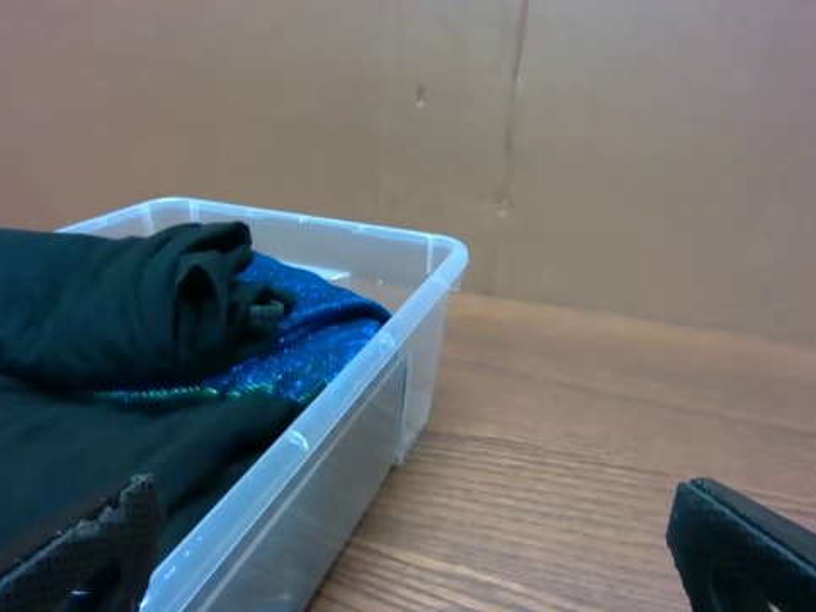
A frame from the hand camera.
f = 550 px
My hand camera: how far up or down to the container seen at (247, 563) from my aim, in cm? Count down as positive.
+8.3

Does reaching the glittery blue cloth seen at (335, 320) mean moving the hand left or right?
left

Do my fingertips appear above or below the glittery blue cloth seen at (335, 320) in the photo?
below

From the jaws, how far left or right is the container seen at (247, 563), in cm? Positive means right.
-5.6

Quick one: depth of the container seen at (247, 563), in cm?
18.2

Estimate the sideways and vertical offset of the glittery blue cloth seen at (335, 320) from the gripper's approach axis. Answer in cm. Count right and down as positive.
(-4.8, +7.2)

